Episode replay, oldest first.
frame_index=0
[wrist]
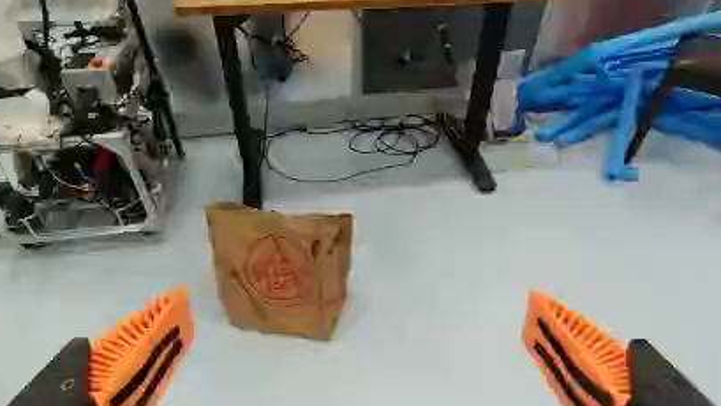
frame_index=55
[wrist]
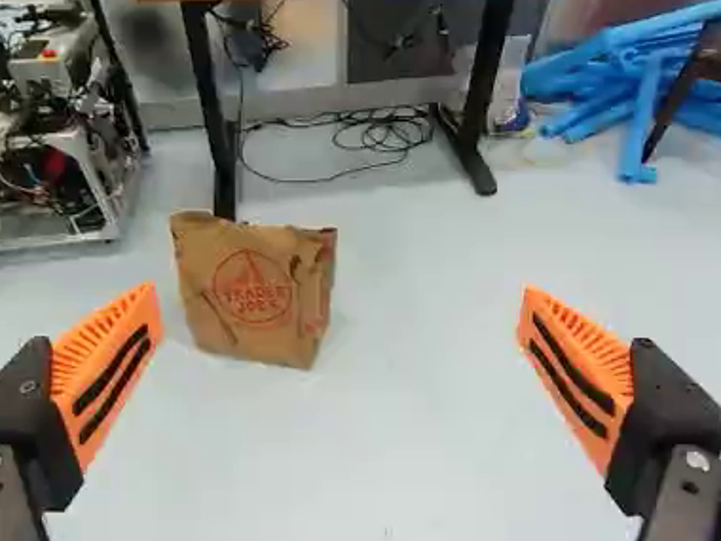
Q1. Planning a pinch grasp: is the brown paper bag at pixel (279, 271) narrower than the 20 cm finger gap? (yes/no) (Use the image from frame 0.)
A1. no

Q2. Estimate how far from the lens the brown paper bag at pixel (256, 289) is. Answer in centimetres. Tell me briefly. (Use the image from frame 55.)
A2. Somewhere near 101.8 cm.

